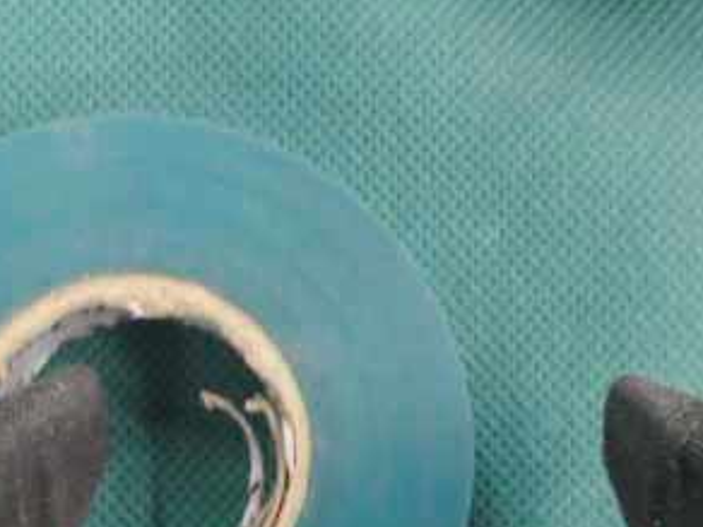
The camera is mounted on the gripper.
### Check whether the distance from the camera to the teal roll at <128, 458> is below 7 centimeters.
No.

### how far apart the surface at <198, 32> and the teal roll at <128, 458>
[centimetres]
Just about 4.9 centimeters.

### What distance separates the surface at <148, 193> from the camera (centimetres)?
15.7 centimeters from the camera.

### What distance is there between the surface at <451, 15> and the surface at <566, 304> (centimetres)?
I'd say 3.5 centimeters.

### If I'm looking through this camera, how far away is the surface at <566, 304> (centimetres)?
It's 17.4 centimeters away.

